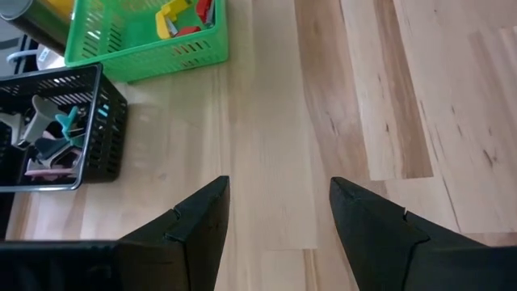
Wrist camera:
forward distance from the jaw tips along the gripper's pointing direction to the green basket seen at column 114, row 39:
22.3 centimetres
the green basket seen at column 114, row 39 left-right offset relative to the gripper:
17.8 centimetres left
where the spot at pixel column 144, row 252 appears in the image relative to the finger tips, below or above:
below
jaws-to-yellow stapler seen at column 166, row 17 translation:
11.7 centimetres left, 9.4 centimetres up, 22.7 centimetres forward
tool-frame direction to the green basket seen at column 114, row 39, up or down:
up
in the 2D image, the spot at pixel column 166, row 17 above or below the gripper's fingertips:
above
